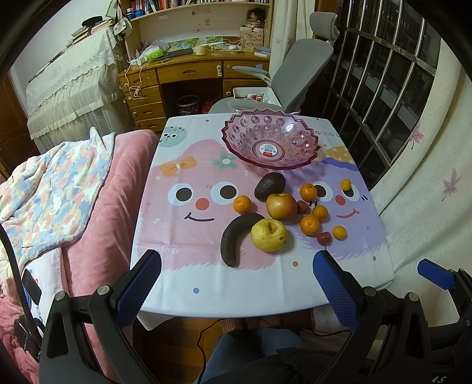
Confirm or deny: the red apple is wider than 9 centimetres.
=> No.
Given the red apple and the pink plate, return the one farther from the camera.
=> pink plate
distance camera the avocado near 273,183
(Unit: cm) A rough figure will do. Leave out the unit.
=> 41
